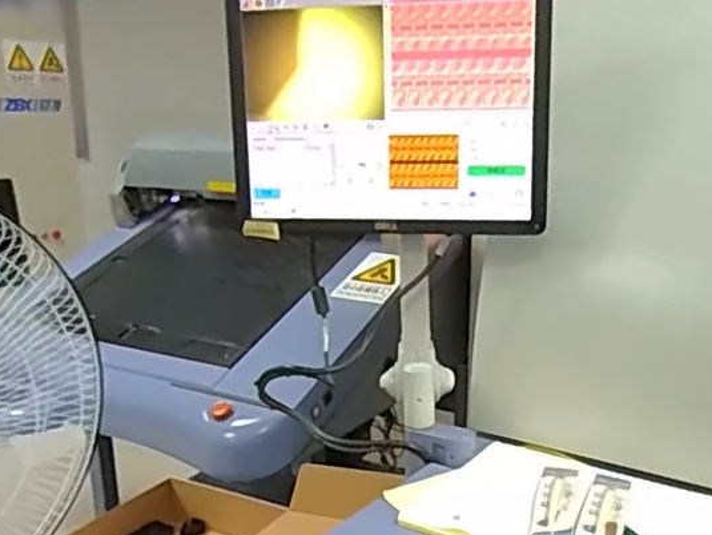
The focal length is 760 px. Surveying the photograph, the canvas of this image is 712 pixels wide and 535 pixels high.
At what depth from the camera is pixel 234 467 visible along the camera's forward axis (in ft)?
5.112

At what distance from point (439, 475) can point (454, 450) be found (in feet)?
0.177

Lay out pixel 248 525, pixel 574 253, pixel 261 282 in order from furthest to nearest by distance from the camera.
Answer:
pixel 261 282
pixel 248 525
pixel 574 253

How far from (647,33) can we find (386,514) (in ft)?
2.194

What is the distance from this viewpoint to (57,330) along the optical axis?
2.925ft

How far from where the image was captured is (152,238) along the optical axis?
2.546m

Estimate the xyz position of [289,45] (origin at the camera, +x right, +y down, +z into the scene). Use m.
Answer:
(-0.077, -0.261, 0.928)

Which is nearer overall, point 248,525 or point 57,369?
point 57,369

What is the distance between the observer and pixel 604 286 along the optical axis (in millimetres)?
925

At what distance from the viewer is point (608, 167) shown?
0.922 metres

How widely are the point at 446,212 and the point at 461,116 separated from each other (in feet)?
0.364

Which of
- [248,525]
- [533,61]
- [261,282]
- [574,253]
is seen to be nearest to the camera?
[533,61]

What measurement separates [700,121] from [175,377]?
125.1cm

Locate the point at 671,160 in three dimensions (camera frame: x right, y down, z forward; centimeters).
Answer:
(37.6, -12.7, 89.0)

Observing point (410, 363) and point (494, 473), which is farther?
point (410, 363)

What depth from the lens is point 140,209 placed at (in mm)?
2582

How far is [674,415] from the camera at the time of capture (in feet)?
2.849

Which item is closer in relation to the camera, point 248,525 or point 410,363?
point 410,363

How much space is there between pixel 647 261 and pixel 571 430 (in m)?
0.230

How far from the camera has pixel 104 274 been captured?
233.2cm

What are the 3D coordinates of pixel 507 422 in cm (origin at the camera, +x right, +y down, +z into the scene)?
(19.9, 20.3, 97.5)

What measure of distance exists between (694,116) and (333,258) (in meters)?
1.237

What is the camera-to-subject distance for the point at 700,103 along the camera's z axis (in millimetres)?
887
